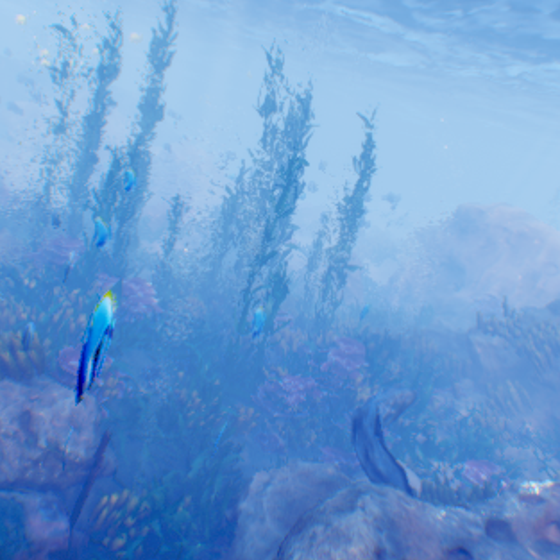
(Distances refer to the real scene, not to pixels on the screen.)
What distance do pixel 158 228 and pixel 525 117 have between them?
117 feet

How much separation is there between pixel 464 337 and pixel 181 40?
46676 millimetres

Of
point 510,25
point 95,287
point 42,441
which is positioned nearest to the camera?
point 42,441

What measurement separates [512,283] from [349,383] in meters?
12.3

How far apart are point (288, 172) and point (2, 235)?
9063 millimetres

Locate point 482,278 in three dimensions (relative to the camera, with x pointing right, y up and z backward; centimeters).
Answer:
(867, 21, -2448)

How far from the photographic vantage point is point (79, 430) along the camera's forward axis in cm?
971

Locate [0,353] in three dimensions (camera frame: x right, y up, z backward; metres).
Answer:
(-4.53, -1.11, -9.70)

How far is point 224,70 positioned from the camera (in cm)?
7500

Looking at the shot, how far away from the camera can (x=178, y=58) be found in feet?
244

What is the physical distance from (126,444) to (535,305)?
17780 mm

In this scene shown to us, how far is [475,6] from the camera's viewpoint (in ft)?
66.5

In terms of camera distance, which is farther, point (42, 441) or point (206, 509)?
point (206, 509)

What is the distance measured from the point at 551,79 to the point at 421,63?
26.6 feet

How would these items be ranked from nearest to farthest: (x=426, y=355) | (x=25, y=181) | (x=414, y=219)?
(x=426, y=355) < (x=25, y=181) < (x=414, y=219)

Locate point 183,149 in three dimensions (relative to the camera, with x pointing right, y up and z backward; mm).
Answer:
(-6501, 8992, -37981)

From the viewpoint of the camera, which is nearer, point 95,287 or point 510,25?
point 95,287

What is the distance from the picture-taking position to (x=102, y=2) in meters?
43.0

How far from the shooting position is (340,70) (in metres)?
46.4

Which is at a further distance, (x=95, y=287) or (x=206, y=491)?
(x=95, y=287)

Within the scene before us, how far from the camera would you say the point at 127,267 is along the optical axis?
57.2 feet

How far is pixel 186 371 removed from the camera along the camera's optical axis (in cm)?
1424

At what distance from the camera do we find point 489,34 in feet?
77.7
